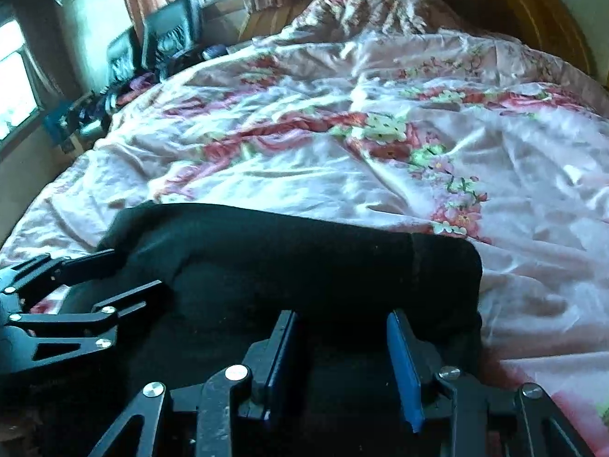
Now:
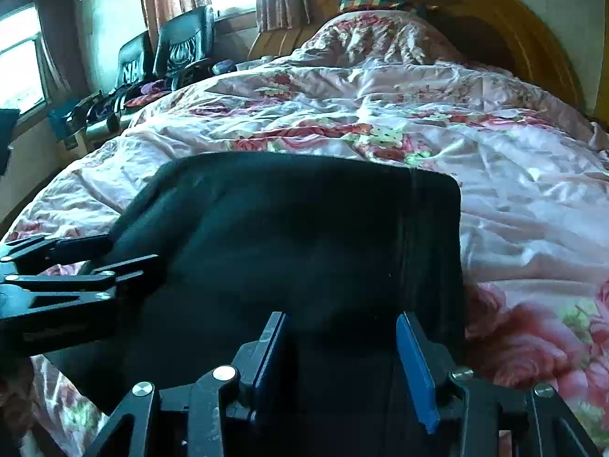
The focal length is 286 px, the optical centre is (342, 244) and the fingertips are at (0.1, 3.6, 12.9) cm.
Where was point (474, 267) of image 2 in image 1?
[503, 341]
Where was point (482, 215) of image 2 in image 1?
[515, 247]
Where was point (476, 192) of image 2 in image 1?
[506, 209]
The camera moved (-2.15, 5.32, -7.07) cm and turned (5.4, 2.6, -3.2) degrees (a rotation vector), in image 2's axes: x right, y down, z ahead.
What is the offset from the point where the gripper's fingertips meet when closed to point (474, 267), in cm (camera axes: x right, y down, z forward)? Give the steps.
Same point in image 1: (503, 341)
Lens distortion: too large to triangulate
Estimated depth ≈ 20.3 cm
Right of the camera ≈ 10.2 cm
Down from the camera ≈ 1.8 cm
Offset = (right, down, depth) - fingertips = (10.2, 1.8, 20.3) - (0.1, 3.6, 12.9) = (10.1, -1.8, 7.4) cm
Would closing now pinch that exact spot? no
